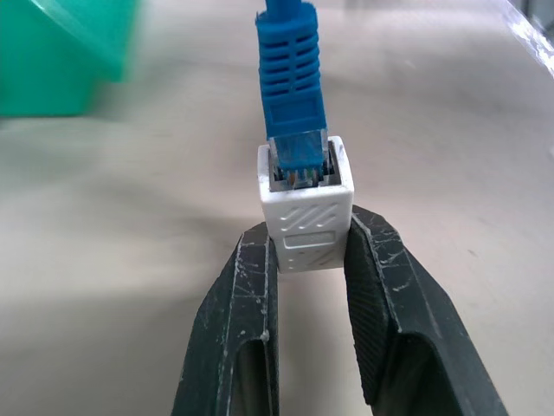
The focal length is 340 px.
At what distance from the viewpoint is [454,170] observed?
0.466ft

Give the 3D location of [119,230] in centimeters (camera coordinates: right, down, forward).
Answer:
(-5.4, 0.7, 11.7)

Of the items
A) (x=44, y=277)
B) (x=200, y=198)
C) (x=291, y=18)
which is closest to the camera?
(x=291, y=18)

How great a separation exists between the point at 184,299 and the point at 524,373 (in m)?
0.098

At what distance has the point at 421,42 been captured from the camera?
0.210 meters

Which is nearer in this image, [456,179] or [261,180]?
[261,180]

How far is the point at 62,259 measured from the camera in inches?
4.30

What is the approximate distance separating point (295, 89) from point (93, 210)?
0.293 ft

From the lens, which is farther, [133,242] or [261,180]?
[133,242]

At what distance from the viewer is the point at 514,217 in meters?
0.129

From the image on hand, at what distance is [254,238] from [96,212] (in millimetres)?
71

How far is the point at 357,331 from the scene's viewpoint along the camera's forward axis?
73 mm

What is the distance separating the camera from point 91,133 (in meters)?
0.144

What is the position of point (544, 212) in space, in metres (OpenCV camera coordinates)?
(0.104, 0.001, 0.131)

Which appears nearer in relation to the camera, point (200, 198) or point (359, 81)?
point (200, 198)

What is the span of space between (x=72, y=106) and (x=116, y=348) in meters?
0.102

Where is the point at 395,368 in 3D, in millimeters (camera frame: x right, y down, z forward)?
(21, 29, 61)

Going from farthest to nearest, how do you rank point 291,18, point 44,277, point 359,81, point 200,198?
point 359,81 > point 200,198 > point 44,277 > point 291,18

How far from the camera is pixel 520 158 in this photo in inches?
5.86

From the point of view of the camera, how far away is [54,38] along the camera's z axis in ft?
0.370

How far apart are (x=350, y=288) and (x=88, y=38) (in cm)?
11.7

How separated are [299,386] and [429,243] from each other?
0.070 m

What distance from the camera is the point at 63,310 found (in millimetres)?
99
